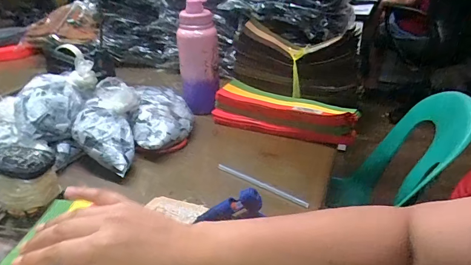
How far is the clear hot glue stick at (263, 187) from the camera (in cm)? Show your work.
Opposite edges: (217, 165), (309, 206)
Physical size ≈ 17.2 cm
Size in pixels = √((309 - 217)² + (206 - 165)²) = 101 px
Focal length ≈ 350 px
Depth = focal length · physical size / size in pixels = 350 · 17.2 / 101 = 59.6 cm
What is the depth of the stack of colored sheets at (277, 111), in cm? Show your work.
Opposite edges: (215, 97), (356, 132)
Physical size ≈ 32.1 cm
Size in pixels = √((356 - 215)² + (132 - 97)²) = 145 px
Depth = focal length · physical size / size in pixels = 350 · 32.1 / 145 = 77.5 cm
